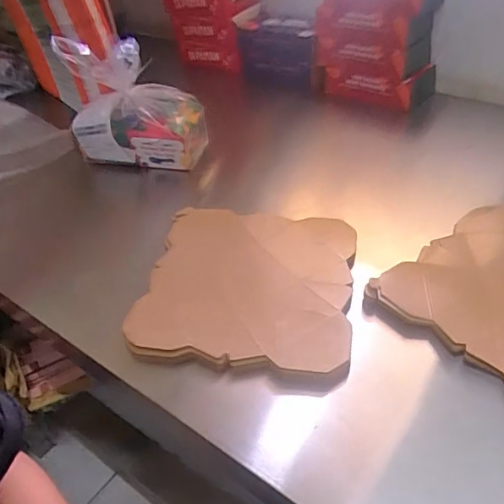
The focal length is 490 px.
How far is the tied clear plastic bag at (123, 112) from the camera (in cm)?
78.4
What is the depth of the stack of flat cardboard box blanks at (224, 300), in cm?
57.8
